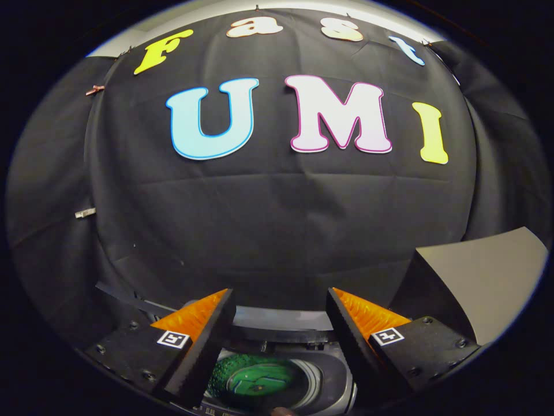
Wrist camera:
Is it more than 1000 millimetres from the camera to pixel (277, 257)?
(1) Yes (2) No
(2) No
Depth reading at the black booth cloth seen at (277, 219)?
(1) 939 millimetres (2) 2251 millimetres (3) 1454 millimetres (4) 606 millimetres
(4) 606 millimetres
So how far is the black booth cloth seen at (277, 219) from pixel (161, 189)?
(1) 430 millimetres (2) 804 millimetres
(1) 430 millimetres
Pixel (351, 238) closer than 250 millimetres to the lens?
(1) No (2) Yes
(1) No
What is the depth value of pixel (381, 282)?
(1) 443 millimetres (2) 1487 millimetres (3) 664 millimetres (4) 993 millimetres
(3) 664 millimetres
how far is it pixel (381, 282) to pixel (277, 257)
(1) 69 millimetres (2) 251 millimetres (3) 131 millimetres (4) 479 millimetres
(4) 479 millimetres
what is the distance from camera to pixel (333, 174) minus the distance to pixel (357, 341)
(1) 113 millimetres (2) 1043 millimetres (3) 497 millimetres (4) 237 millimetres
(3) 497 millimetres
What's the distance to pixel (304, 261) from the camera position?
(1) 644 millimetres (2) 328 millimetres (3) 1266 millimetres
(1) 644 millimetres
